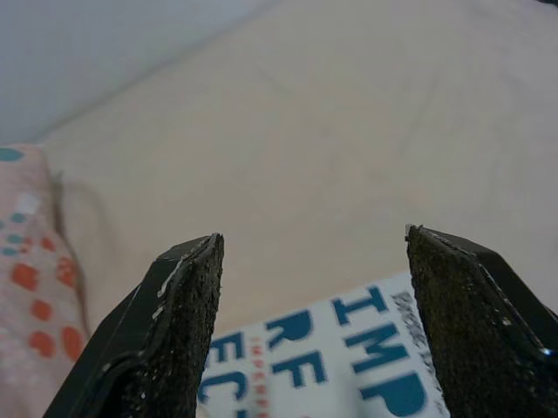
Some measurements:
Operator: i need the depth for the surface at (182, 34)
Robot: roughly 0.818 meters
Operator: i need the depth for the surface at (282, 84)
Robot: roughly 0.541 meters
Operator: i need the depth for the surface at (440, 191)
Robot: roughly 0.323 meters
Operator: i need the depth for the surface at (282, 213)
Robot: roughly 0.372 meters
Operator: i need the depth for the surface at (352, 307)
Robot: roughly 0.277 meters
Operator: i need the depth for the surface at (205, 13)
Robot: roughly 0.814 meters
